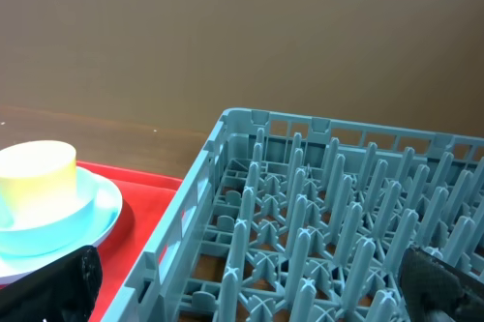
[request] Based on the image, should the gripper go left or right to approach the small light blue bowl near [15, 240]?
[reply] left
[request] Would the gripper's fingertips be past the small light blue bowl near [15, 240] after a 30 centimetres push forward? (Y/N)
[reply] Y
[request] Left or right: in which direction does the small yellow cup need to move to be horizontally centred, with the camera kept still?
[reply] right
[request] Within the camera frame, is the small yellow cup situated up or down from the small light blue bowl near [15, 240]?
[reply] up
